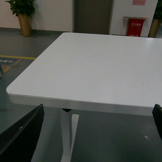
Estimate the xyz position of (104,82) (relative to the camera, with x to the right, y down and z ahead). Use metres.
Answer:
(0.058, 0.003, 0.339)

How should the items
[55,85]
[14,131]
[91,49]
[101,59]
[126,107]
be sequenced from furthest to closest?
[91,49], [101,59], [55,85], [126,107], [14,131]

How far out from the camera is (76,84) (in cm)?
32.6

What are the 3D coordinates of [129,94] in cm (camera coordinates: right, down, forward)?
(10.9, 3.0, 29.6)

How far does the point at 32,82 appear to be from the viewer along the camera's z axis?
0.330 m

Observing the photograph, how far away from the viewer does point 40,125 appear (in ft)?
0.310

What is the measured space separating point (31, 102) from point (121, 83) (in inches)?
8.50

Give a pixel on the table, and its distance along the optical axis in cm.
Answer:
(112,71), 39.5 cm

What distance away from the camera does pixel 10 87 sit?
12.01 inches

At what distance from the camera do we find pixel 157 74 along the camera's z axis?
387mm

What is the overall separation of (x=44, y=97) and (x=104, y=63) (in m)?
0.238

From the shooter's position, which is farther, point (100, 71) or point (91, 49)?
point (91, 49)

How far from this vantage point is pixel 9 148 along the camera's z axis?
6.3 cm

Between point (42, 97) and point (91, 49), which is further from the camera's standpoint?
point (91, 49)

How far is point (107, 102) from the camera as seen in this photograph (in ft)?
0.886

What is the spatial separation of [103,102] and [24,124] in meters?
0.209

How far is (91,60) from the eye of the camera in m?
0.462

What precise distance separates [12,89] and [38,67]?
0.399 ft
